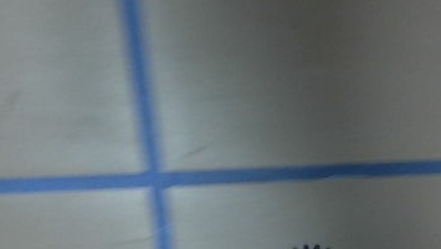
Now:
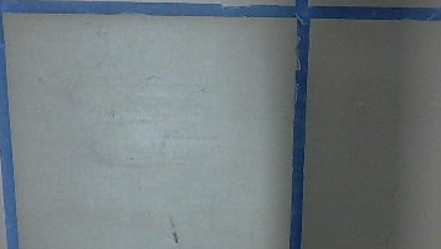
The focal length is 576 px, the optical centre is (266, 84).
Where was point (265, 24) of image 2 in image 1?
out of view
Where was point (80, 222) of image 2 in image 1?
out of view
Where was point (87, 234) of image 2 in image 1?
out of view
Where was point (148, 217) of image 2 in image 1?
out of view
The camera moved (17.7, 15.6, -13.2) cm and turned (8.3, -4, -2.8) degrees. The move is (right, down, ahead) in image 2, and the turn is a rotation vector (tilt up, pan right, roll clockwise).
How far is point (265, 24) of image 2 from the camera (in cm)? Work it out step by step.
Same point in image 1: out of view, so can't triangulate
Depth by eye ~ 45.5 cm
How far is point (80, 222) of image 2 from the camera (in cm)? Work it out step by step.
Same point in image 1: out of view, so can't triangulate
Depth by eye ~ 49.1 cm
